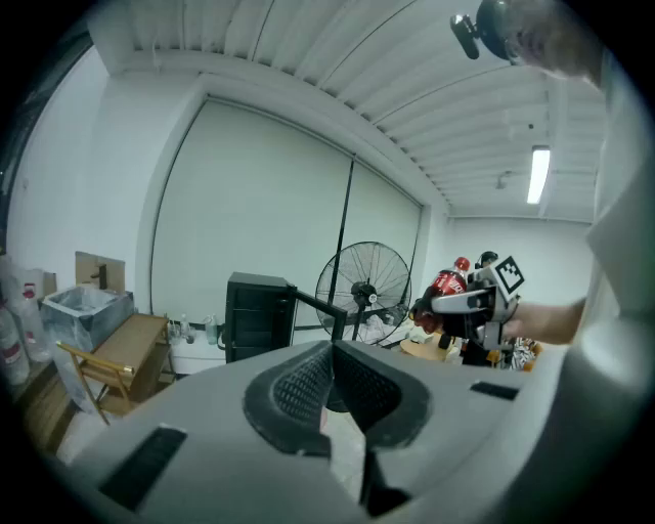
Prompt: Quick one: depth of the point at (x=270, y=318), in meters? Number only.
Response: 1.14

Prompt: Could you check if the point at (x=423, y=257) is closer to the camera than 1.1 m? (Y/N)
Response: N.

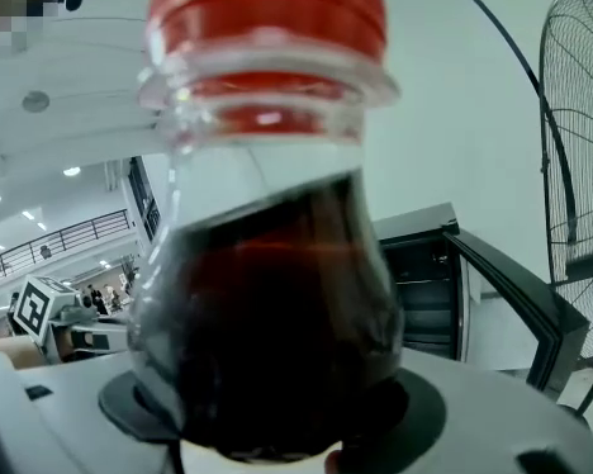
Prompt: Quick one: depth of the point at (x=159, y=118), in meters? Number only.
Response: 1.78

Prompt: Could you check if the point at (x=413, y=198) is closer to the camera than 2 m? (Y/N)
Response: Y.

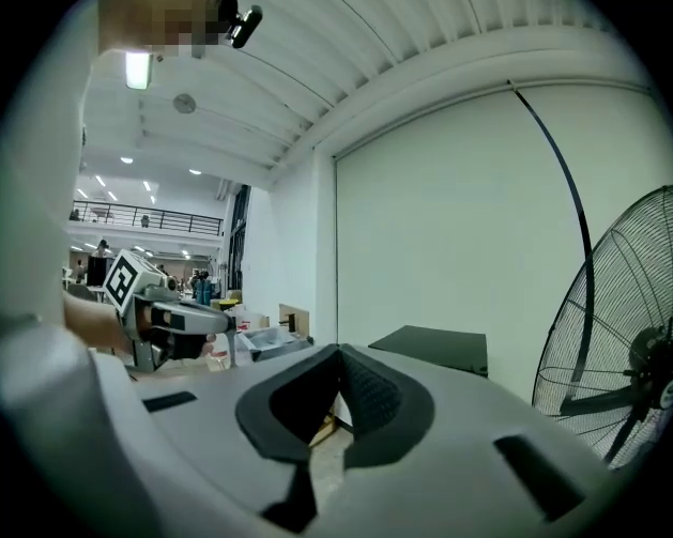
Prompt: Quick one: depth of the point at (x=345, y=300), in meters? Number only.
Response: 1.40

Prompt: Could you check if the point at (x=308, y=319) is closer to the camera than 1 m? (Y/N)
Response: N.

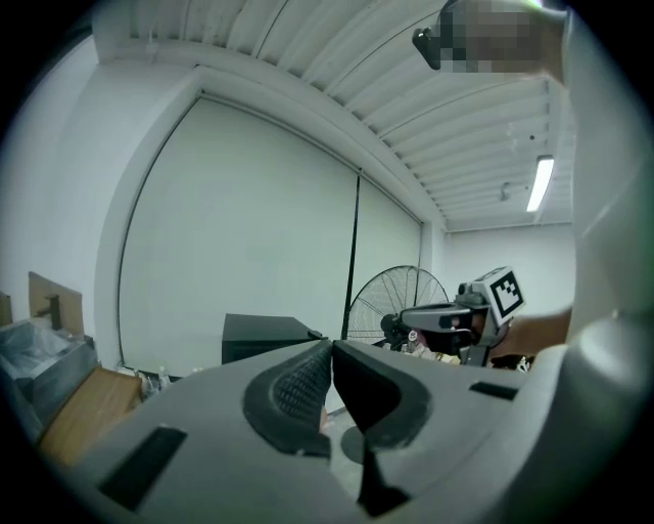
Prompt: Quick one: depth of the point at (x=216, y=316), in meters? Number only.
Response: 0.83

Prompt: Could you check if the point at (x=306, y=149) is closer to the camera than 2 m? (Y/N)
Response: Y.

